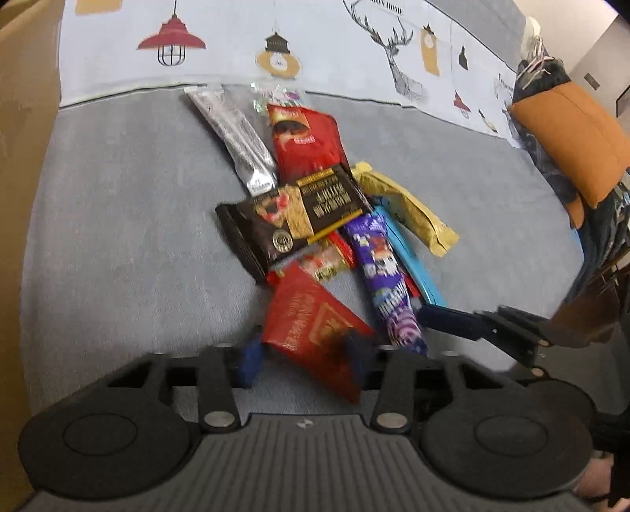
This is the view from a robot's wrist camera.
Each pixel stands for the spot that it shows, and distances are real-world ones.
distance point <534, 236> to point <91, 230>:
24.4 inches
point <298, 236> camera range:
7.4 inches
point <298, 236>–point <255, 34> distance:
11.4 inches
larger camera distance point <353, 80> or point <255, 34>:
Point <353, 80>
more remote of point <457, 348> and point <91, 230>:
Point <457, 348>
